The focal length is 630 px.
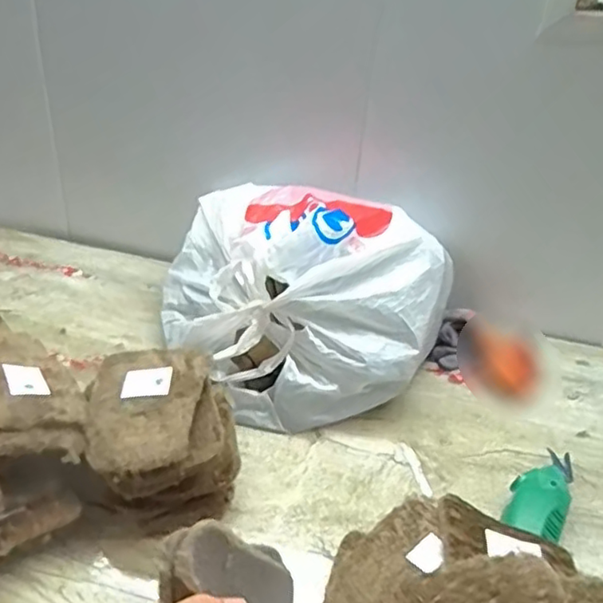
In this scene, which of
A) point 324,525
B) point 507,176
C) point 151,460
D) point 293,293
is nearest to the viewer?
point 151,460

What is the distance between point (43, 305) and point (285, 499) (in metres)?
0.41

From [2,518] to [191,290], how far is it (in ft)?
0.99

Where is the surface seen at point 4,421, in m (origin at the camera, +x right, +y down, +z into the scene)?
(-0.222, 0.090, 0.468)

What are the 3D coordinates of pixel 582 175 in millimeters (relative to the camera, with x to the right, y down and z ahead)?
(311, -140, 693)

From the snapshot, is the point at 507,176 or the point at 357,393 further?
the point at 507,176

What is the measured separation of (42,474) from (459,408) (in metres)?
0.41

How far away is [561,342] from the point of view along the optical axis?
2.542ft

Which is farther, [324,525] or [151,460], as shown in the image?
[324,525]

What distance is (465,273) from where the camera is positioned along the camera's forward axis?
766 mm

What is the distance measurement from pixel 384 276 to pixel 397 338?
65 millimetres

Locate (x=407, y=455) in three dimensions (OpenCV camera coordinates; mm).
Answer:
(103, 149, 607)

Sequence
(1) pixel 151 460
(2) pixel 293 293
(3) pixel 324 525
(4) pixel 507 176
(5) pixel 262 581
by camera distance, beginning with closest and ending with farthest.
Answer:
(5) pixel 262 581, (1) pixel 151 460, (3) pixel 324 525, (2) pixel 293 293, (4) pixel 507 176

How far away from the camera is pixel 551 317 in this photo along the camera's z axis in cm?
76.9

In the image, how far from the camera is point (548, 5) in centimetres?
60.4

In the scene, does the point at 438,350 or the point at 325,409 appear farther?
the point at 438,350

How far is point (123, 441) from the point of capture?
48.7 centimetres

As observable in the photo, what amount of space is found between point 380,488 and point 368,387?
0.10 m

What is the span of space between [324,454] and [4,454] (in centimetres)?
27.8

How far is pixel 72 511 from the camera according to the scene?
0.48 metres

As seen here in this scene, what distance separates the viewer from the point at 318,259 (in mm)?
615

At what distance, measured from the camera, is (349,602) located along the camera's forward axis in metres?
0.40

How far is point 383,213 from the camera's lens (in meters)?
0.67
